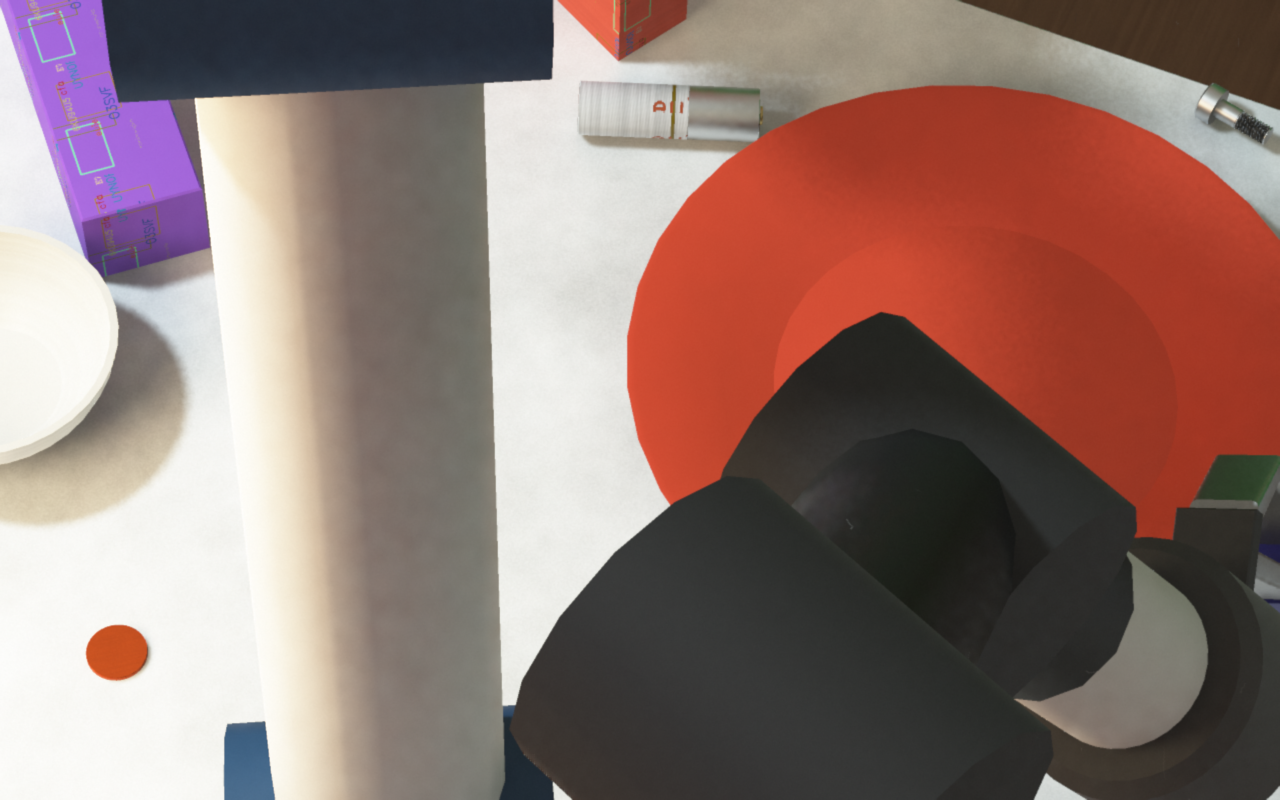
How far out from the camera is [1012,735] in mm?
622

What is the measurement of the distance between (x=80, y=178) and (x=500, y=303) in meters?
0.163

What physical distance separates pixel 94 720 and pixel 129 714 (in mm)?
12

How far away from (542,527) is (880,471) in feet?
1.754

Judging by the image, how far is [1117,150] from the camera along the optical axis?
136.4 centimetres

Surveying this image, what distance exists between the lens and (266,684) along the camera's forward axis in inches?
38.77

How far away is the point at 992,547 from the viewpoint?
30.06 inches

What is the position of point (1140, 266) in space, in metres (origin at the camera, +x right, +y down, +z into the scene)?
(0.189, -0.051, 1.348)

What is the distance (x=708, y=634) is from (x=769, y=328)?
2.325 ft

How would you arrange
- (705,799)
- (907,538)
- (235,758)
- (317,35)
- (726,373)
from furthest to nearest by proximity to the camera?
(726,373) > (235,758) > (317,35) > (907,538) > (705,799)

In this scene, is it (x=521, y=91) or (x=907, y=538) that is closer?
(x=907, y=538)

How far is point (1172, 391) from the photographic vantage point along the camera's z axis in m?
1.321

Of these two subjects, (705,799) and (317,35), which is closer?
(705,799)

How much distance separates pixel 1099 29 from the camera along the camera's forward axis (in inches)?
93.96

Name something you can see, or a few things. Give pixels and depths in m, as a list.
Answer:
- coin [116, 652]: 1.253 m

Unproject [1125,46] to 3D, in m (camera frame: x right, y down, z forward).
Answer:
(0.324, -0.236, 2.379)

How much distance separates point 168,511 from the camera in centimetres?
128.7

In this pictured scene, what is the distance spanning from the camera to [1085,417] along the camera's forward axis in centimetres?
131.4
